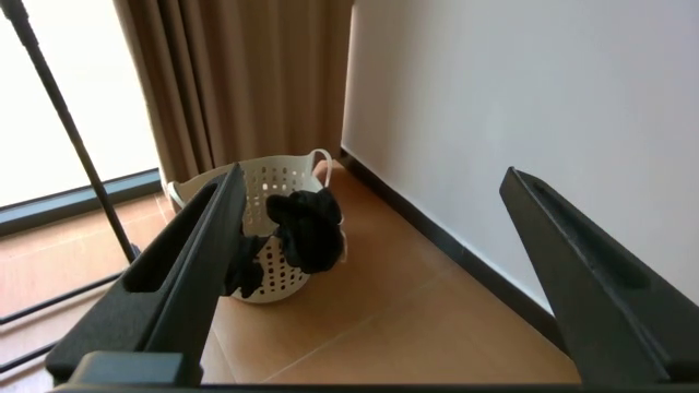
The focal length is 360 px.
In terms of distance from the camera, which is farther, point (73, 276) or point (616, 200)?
point (73, 276)

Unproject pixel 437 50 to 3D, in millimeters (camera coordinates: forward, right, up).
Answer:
(1141, 287, 477)

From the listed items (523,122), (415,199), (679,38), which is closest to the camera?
(679,38)

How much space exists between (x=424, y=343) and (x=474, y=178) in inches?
21.75

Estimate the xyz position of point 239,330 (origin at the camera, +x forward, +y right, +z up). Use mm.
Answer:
(1069, -331, -402)

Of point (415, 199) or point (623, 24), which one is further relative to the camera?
point (415, 199)

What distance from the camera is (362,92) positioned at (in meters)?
1.526

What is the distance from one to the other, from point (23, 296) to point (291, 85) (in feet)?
3.826

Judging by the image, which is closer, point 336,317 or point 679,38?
point 679,38

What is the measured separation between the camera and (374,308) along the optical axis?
1.160 meters

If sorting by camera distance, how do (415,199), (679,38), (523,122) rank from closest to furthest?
(679,38) < (523,122) < (415,199)

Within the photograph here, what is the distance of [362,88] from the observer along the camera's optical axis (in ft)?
4.990

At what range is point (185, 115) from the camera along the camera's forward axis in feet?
4.047

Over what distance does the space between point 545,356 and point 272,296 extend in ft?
2.777

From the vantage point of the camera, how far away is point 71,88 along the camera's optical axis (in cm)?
126.1

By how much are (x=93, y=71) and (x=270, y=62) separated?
64.0 centimetres

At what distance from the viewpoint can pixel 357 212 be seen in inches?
60.28

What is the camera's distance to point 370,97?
149.1 centimetres

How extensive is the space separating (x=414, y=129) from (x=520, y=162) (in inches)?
17.17

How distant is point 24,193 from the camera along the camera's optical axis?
135.8 cm

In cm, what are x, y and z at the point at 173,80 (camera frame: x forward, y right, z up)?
(113.2, -56.8, 38.0)

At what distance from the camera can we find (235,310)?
44.27 inches

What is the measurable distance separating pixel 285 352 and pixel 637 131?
1.044 metres
